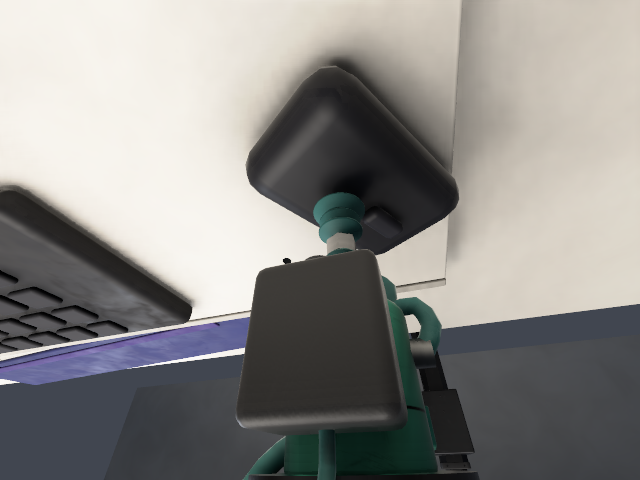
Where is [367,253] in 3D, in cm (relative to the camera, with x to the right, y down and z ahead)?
(1.1, 0.3, 6.5)

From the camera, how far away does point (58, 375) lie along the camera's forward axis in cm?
58.2

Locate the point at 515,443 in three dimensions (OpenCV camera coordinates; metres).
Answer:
(1.678, 1.747, 2.379)

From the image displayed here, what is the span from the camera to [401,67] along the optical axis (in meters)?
0.126

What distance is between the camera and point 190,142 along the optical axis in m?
0.153

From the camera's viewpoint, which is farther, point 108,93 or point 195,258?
point 195,258

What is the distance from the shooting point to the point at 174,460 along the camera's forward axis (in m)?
3.134

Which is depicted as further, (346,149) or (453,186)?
(453,186)

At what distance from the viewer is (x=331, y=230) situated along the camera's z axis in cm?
12.1

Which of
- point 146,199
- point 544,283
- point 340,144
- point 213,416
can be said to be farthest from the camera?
point 213,416

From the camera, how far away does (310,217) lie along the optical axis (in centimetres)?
15.6

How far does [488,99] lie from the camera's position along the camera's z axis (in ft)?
0.539

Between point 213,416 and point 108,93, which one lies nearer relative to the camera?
point 108,93

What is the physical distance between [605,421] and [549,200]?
11.064 feet

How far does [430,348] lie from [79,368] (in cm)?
72.2

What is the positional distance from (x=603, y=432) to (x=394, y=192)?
349.6cm

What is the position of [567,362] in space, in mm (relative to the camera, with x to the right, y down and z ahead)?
(2324, 1150, 2602)

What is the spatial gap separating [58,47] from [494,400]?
11.224 ft

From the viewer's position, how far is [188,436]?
127.82 inches

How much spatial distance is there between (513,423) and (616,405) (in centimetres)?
82.3

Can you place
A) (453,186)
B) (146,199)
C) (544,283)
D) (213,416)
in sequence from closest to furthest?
(453,186), (146,199), (544,283), (213,416)

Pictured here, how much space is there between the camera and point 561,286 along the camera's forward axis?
13.36 inches

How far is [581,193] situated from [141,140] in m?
0.317
